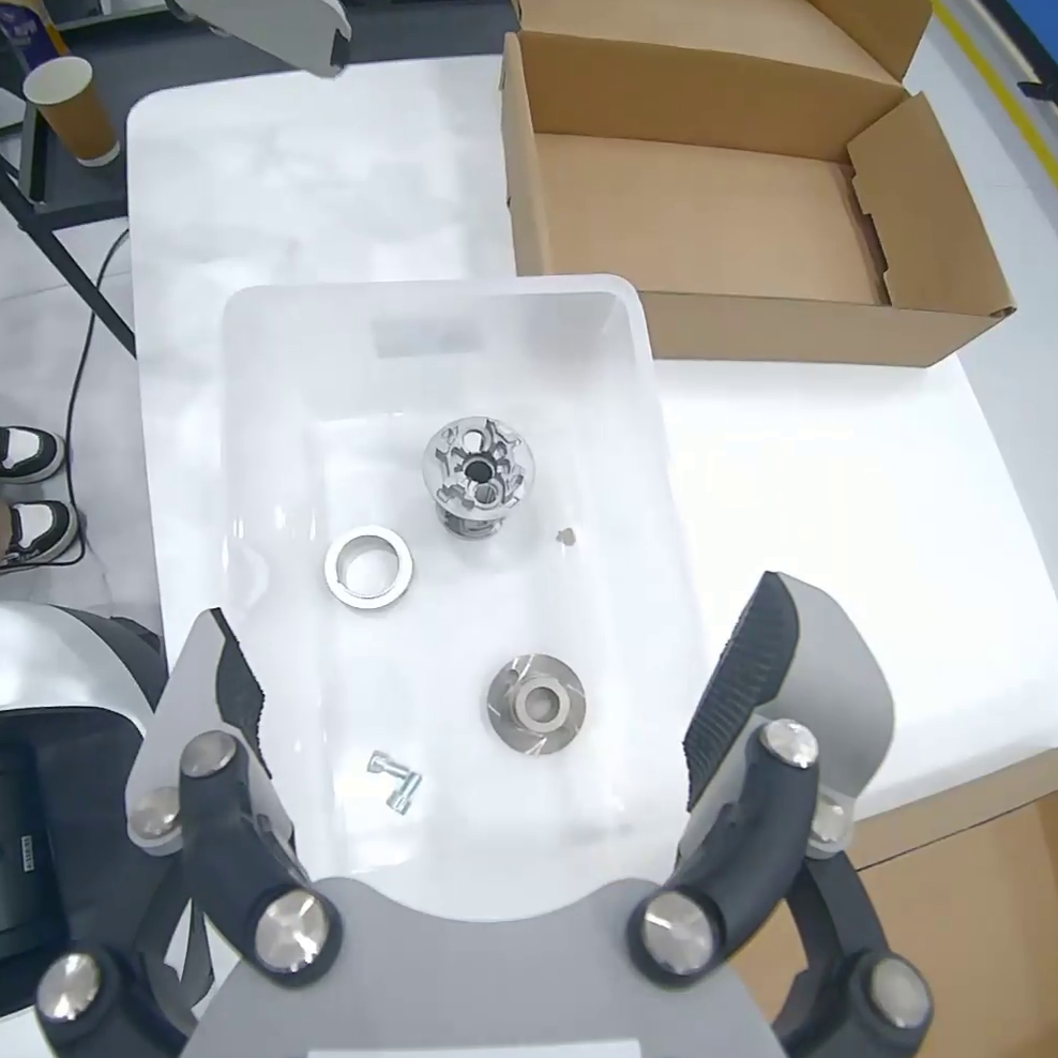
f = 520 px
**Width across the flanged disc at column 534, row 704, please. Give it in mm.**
54 mm wide.

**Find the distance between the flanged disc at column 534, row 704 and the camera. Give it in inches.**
Roughly 11.0 in from the viewpoint.

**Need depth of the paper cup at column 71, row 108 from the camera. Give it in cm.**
It's roughly 51.9 cm from the lens.

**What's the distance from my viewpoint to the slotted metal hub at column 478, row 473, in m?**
Depth: 0.263 m.

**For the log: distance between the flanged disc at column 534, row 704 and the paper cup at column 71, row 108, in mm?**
Around 804 mm.

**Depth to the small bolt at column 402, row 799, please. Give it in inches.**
10.5 in, roughly.

